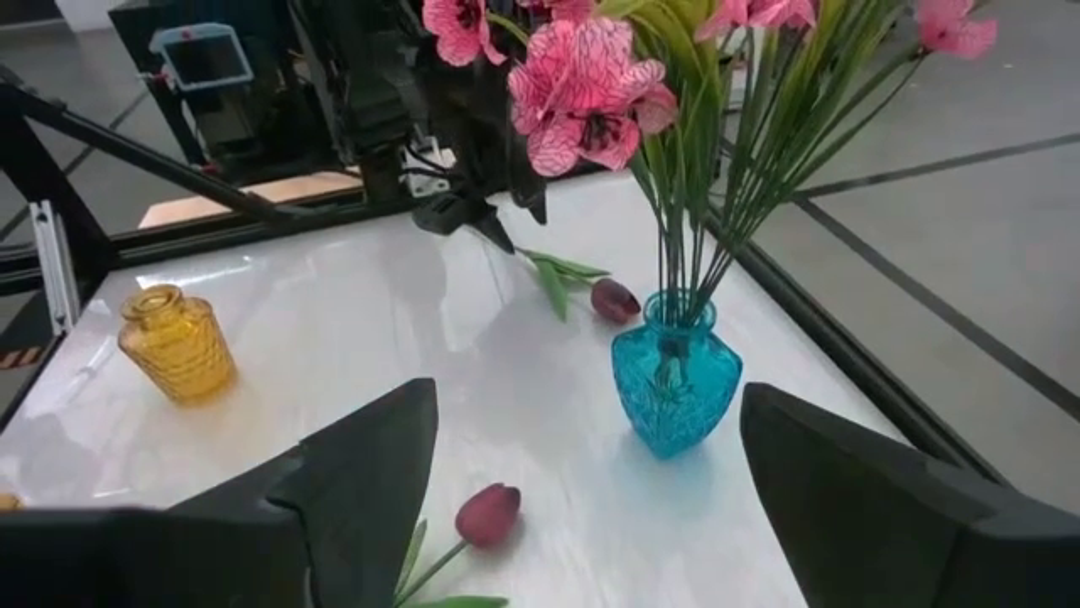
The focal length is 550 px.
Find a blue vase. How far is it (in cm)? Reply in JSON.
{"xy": [677, 369], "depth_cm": 35.7}
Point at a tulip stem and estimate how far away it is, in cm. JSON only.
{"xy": [459, 548], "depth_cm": 36.2}
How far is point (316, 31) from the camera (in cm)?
59.7
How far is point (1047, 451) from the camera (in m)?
1.31
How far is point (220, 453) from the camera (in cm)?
44.6
